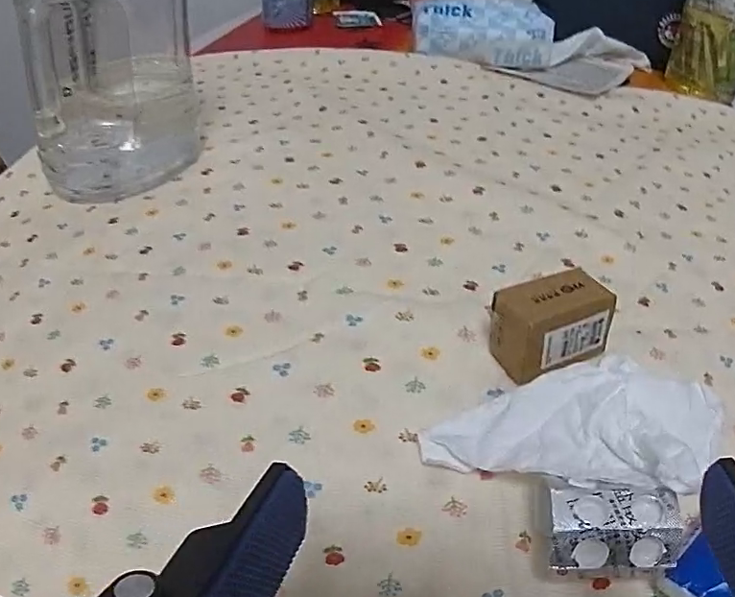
In this image, which is closer: the tissue box at <484, 25> or the small cardboard box at <554, 320>? Answer in a sentence. Answer: The small cardboard box is closer.
i need the depth for the point at <293, 143>
Answer in a sentence. Answer: It's about 16.2 inches away.
What's the distance from my viewpoint to the point at <441, 478>? Tell me briefly. Answer: Roughly 8.0 inches from the viewpoint.
camera distance: the point at <257, 151> less than the point at <72, 521>? Answer: nope
Is the separation between the point at <392, 501> and the camera under 14 inches? Answer: yep
Which object lies further away from the lens, the point at <439, 489> or the point at <184, 215>? Answer in a sentence. Answer: I think the point at <184, 215>.
I need the actual distance from the tissue box at <484, 25> to the small cardboard box at <554, 320>, not the on-screen one. Answer in a sentence. Answer: My estimate is 16.3 inches.
